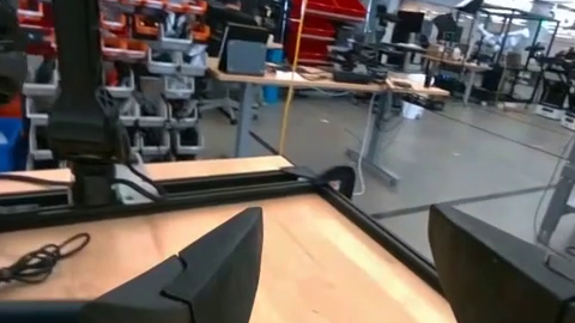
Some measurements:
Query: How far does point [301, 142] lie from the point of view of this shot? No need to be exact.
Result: ~3.5 meters
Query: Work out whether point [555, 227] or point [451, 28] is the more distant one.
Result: point [451, 28]
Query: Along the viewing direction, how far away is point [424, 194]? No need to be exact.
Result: ~2.9 meters
